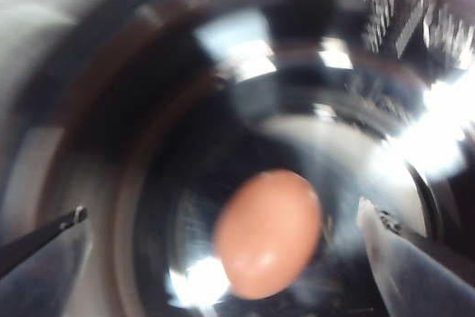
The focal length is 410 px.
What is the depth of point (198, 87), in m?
0.220
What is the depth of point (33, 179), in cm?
16.2
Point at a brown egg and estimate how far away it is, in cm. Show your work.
Position in the image: (268, 227)
Opposite edges: (231, 287), (303, 179)
Size in the image = √((303 − 231)² + (287 − 179)²) = 130 px
Actual size ≈ 5.7 cm
Depth = focal length × actual size ÷ size in the image = 410 × 5.7 ÷ 130 = 18.0 cm
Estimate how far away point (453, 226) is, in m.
0.201
